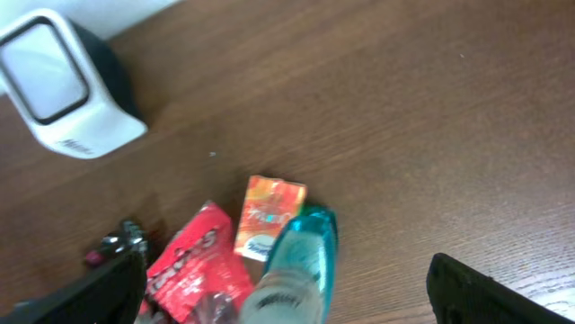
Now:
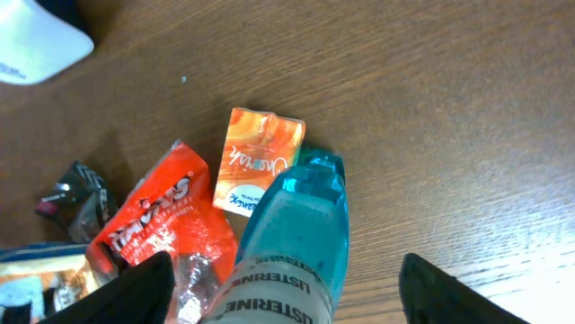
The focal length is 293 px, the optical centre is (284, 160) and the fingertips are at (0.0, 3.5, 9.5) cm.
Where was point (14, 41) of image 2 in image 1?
[92, 129]
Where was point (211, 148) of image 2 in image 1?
[232, 206]
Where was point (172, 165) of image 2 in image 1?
[203, 220]
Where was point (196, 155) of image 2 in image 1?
[222, 211]
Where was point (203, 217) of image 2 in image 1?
[226, 261]
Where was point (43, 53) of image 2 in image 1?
[107, 136]
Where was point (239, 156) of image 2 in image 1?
[255, 212]
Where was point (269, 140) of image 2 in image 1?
[279, 200]
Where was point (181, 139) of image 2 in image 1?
[211, 199]
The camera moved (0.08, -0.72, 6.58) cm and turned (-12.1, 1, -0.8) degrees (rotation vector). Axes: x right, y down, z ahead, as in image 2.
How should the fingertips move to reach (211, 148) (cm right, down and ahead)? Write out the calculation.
Same point in image 1: (232, 206)
Lens distortion: small
With the camera's turn undone = (232, 206) rotated by (12.1, -1, 0.8) degrees = (227, 143)
Parallax in x = 227 - 211 = 16 px
Pixels from centre = 227 - 284 = -57 px
Depth = (focal length · move right - pixels from centre · move ahead) / parallax = (293 · 0.08 - (-57) · 6.58) / 16 = (23.44 - (-375.06)) / 16 = 398.5 / 16 = 24.9 cm
Right of the camera = (x - centre x) · depth / focal length = (211 - 284) · 24.9 / 293 = -6.2 cm
Down from the camera = (y - centre y) · depth / focal length = (148 - 160) · 24.9 / 293 = -1.0 cm
Offset = (right, down, depth) - fingertips = (-6.2, -1.0, 24.9) - (0.0, 3.5, 9.5) = (-6.2, -4.5, 15.4) cm
Between the fingers? no
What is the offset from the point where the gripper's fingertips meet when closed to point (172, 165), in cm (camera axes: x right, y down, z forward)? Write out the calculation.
Same point in image 1: (203, 220)
Lens distortion: small
With the camera's turn undone = (203, 220) rotated by (12.1, -1, 0.8) degrees = (199, 156)
Parallax in x = 199 - 172 = 27 px
Pixels from centre = 199 - 284 = -85 px
Depth = (focal length · move right - pixels from centre · move ahead) / parallax = (293 · 0.08 - (-85) · 6.58) / 27 = (23.44 - (-559.3)) / 27 = 582.74 / 27 = 21.6 cm
Right of the camera = (x - centre x) · depth / focal length = (172 - 284) · 21.6 / 293 = -8.3 cm
Down from the camera = (y - centre y) · depth / focal length = (165 - 160) · 21.6 / 293 = 0.4 cm
Offset = (right, down, depth) - fingertips = (-8.3, 0.4, 21.6) - (0.0, 3.5, 9.5) = (-8.3, -3.1, 12.1) cm
Between the fingers? no
